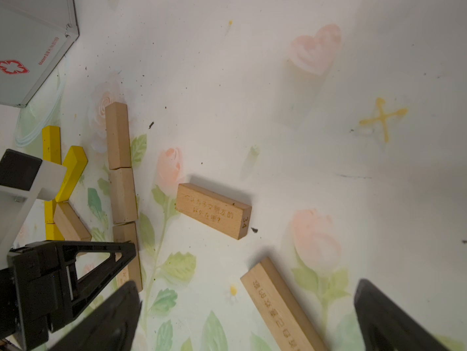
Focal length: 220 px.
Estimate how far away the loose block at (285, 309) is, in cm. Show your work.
True span: about 2.9 cm
Edge pixels: (265, 323), (298, 302)
Apparent span = sqrt((298 - 265)^2 + (323 - 302)^2) = 39 px
Distance from the camera = focal length * true span / apparent span = 220 * 2.9 / 39 = 16.4 cm
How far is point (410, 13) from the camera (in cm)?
13.7
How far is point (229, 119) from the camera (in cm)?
20.3
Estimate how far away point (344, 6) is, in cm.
15.6
